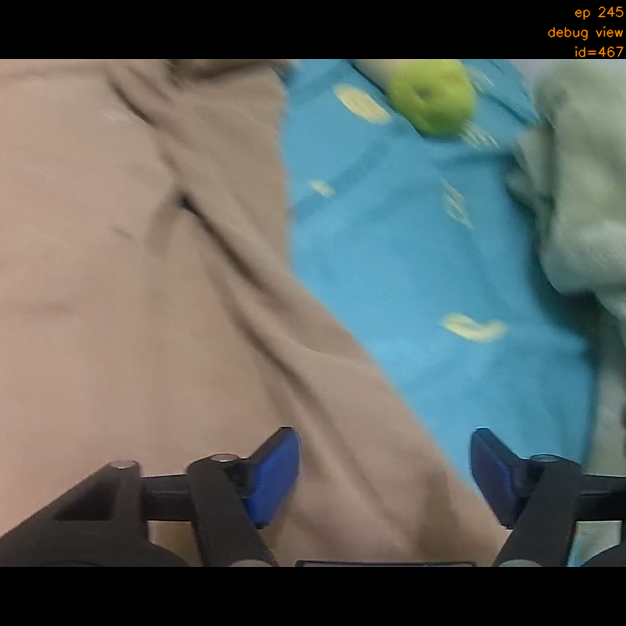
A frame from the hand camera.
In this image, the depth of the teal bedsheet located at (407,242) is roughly 0.36 m.
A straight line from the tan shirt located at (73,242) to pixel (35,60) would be 0.24 m long.
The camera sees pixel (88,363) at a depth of 0.20 m.
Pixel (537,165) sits 0.43 m from the camera.
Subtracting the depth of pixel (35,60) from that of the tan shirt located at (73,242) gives -0.08 m.
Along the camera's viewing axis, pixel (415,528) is 0.17 m out.
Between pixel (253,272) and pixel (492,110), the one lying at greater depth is pixel (492,110).
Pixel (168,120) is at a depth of 0.31 m.
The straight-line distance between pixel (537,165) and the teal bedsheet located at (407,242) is 0.20 m.
